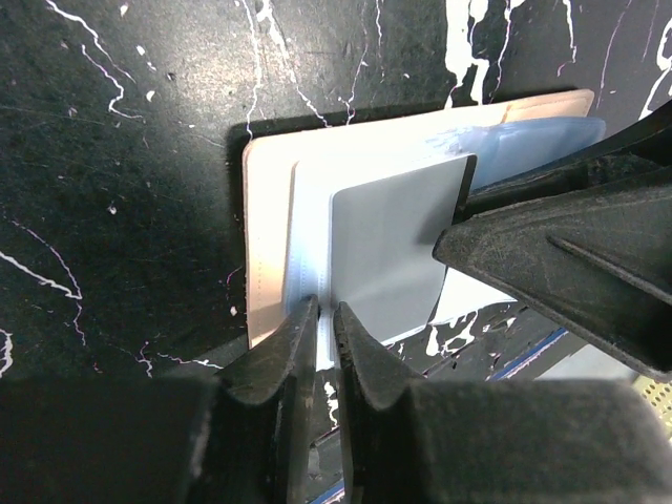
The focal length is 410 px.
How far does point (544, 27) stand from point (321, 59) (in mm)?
91

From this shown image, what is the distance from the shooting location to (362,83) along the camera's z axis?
118 millimetres

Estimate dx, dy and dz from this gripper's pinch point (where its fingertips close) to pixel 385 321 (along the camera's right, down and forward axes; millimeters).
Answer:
(26, 9, 23)

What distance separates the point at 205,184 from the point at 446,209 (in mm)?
86

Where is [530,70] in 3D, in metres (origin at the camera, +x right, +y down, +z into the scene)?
(0.076, -0.069, 0.152)

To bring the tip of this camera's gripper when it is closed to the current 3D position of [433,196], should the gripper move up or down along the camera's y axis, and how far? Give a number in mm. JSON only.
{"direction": "up", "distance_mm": 39}

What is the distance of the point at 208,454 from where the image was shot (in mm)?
37

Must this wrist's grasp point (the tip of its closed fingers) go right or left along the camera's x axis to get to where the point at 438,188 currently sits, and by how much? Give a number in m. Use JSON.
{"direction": "right", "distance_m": 0.039}

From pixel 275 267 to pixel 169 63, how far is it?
0.209ft

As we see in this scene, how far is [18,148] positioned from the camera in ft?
0.28

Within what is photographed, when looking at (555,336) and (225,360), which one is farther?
(555,336)

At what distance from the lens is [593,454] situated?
0.03 metres

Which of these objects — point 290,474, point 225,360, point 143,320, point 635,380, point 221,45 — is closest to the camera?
point 290,474

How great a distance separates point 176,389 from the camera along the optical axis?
34 millimetres

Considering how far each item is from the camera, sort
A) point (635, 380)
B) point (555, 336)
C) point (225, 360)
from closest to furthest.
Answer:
point (225, 360) < point (555, 336) < point (635, 380)

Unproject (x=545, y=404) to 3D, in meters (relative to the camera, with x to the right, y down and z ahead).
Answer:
(0.017, 0.012, 0.033)

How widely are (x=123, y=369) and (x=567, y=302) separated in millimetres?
144

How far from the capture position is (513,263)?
133 millimetres

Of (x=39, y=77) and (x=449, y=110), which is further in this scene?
(x=449, y=110)

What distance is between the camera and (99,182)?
0.10 m

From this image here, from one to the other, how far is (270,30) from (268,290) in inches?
2.96

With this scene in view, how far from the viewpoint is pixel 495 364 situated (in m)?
0.30

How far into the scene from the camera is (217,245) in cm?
12.1

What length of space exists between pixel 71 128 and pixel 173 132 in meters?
0.02

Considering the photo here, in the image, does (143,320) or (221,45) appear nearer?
(221,45)

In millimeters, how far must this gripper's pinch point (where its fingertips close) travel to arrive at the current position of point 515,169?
92

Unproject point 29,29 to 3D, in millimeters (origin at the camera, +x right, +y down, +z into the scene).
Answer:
(-55, -42, 75)
